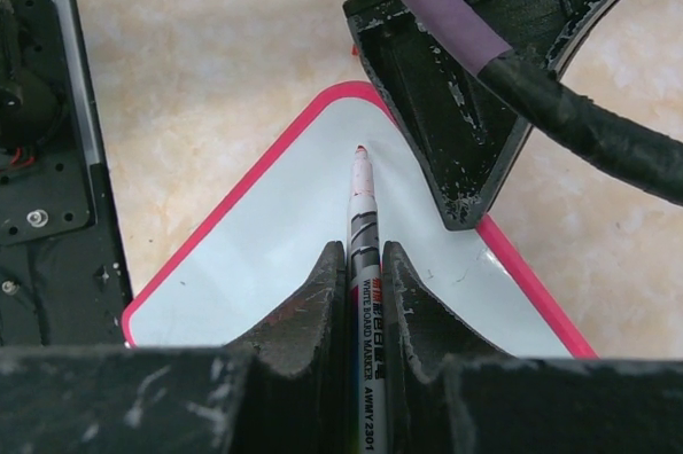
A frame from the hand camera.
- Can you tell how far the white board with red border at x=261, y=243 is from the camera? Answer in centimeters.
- roughly 24.2 cm
